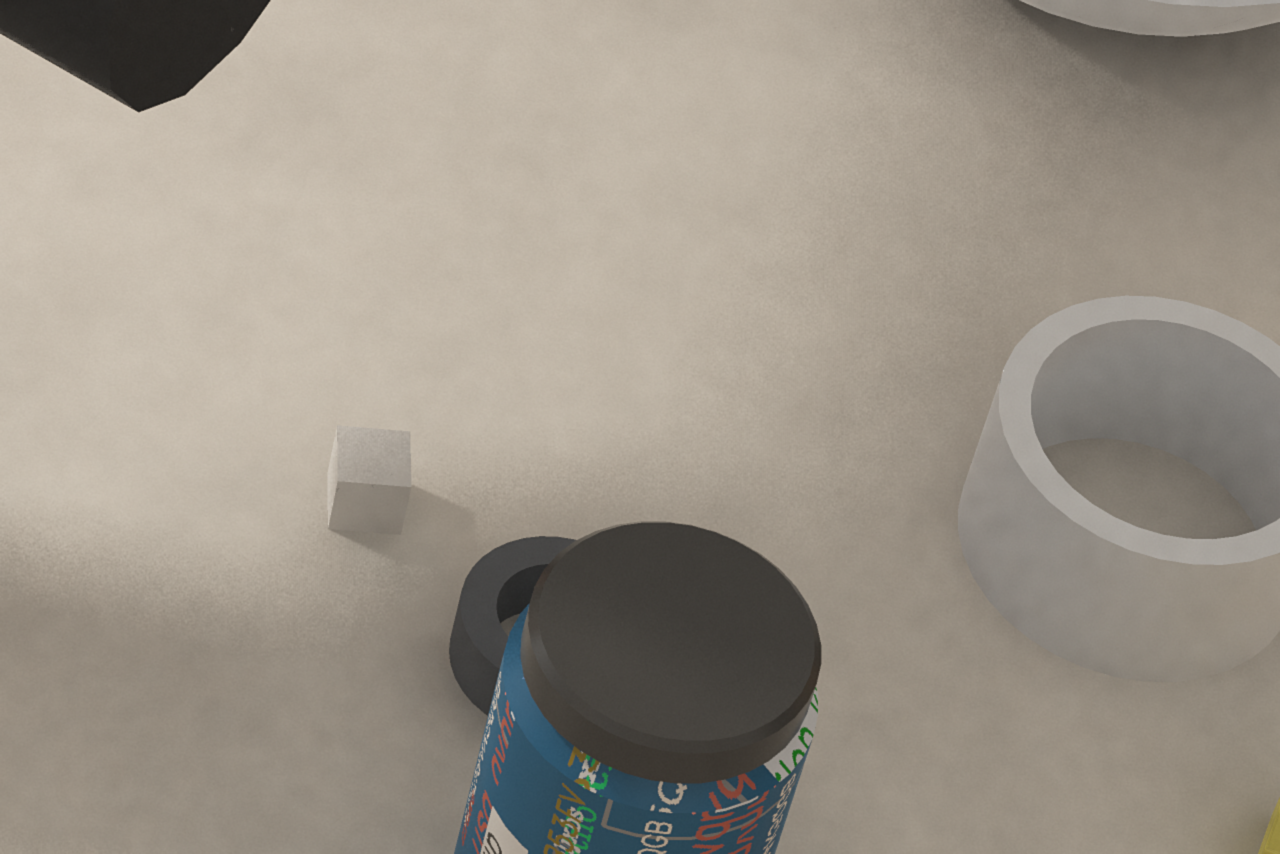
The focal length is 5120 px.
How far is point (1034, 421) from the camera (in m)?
1.367
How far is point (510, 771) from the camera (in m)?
1.163
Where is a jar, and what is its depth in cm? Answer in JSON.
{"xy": [648, 702], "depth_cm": 113.7}
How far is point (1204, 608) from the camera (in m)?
1.315
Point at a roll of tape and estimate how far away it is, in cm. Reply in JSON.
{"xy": [1100, 560], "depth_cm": 130.6}
